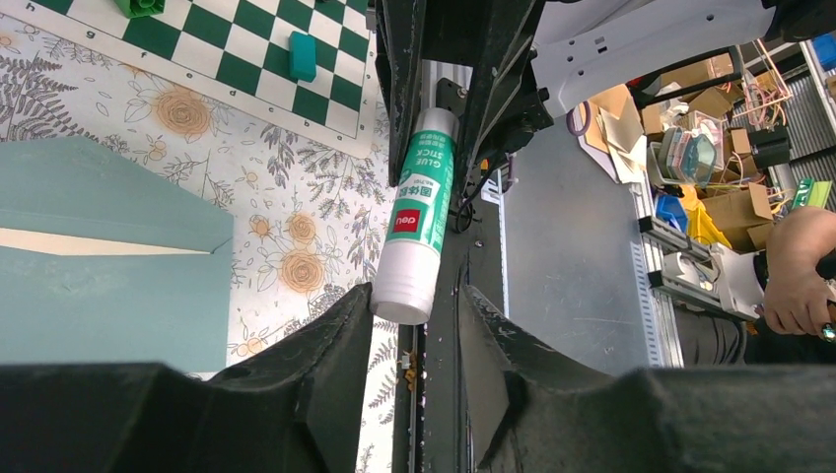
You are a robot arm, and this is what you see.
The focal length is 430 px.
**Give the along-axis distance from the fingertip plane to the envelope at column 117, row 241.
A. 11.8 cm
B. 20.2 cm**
A

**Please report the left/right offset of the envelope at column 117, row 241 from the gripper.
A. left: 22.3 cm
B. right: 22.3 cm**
A

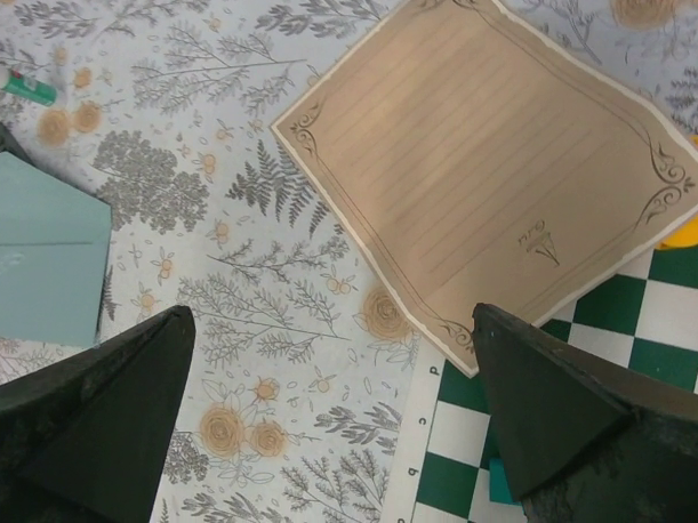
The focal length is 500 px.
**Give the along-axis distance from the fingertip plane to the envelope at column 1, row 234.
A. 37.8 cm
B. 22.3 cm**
B

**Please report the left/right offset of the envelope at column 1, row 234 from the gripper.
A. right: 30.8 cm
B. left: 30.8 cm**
B

